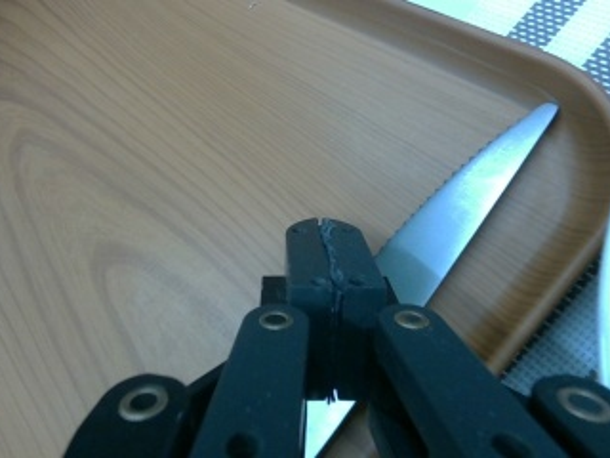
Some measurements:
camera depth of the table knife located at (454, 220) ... 0.104 metres
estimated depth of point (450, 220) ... 0.105 metres
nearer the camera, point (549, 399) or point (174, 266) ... point (549, 399)
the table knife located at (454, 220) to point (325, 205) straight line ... 0.036 metres
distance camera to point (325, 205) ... 0.121 metres
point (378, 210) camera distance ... 0.115 metres
